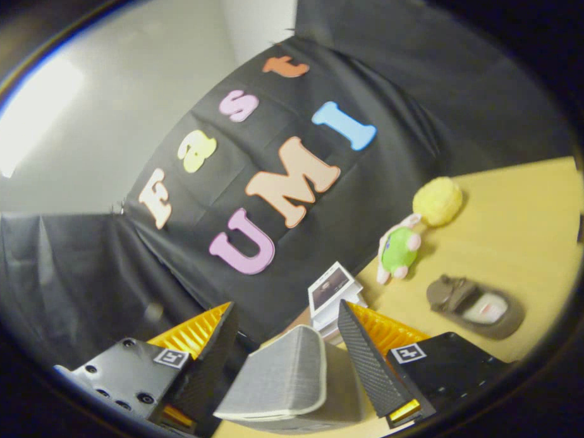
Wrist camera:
How far does the fuzzy yellow ball at (437, 201) lie from the point of view of this shot? Reply in plain English.
It's about 47.7 cm away.
Give me the range from the camera to the white storage box at (334, 295). Reply in plain English.
Roughly 54.0 cm from the viewpoint.
Distance of the small plush toy at (399, 251) from the lens? Reply in plain English.
49.0 cm.
How far into the scene is the spot at (196, 261), counting from the camera? Reply in plain English.
The depth is 107.6 cm.
